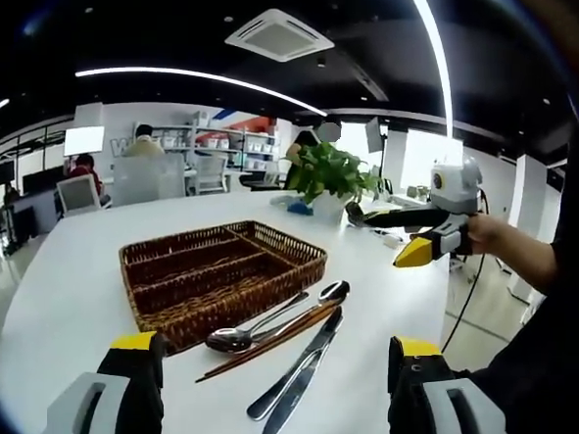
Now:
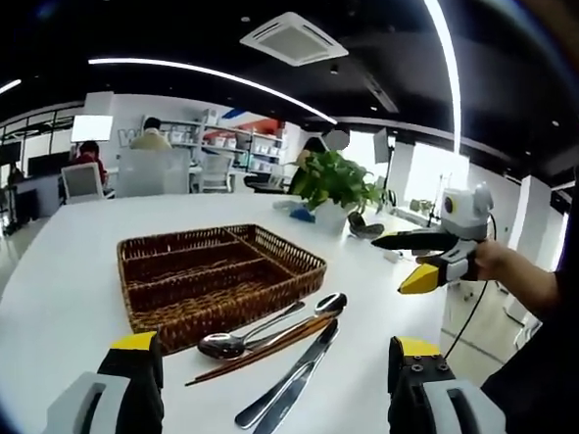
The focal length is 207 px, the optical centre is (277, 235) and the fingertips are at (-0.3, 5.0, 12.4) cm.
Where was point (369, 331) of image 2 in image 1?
[373, 317]
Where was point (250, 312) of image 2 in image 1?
[254, 305]
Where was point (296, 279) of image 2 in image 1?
[297, 270]
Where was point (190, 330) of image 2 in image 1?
[197, 326]
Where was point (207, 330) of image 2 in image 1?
[213, 325]
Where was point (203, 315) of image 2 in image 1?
[208, 311]
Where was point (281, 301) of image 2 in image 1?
[284, 292]
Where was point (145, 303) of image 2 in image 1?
[150, 305]
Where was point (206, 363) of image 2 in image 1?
[215, 358]
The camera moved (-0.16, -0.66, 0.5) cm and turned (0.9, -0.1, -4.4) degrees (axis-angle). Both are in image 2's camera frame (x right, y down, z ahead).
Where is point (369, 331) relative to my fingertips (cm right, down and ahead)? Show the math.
Same point in image 1: (373, 317)
Lens distortion: too large to triangulate
Estimated depth ≈ 28.2 cm
Right of the camera ≈ 14.7 cm
Down from the camera ≈ 15.4 cm
From the fingertips = (right, down, depth) − fingertips = (14.7, 15.4, 28.2) − (-0.3, 5.0, 12.4) = (15.0, 10.4, 15.8) cm
Between the fingers? no
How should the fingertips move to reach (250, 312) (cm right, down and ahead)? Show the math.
Same point in image 1: (254, 305)
Lens distortion: small
Without the rotation = (254, 305) rotated by (-0.9, 0.1, 4.4) degrees = (249, 307)
Parallax in y = 307 − 312 = -5 px, too small to triangulate
Estimated depth ≈ 26.1 cm
Right of the camera ≈ -3.6 cm
Down from the camera ≈ 10.2 cm
From the fingertips = (right, down, depth) − fingertips = (-3.6, 10.2, 26.1) − (-0.3, 5.0, 12.4) = (-3.3, 5.2, 13.7) cm
Between the fingers? no
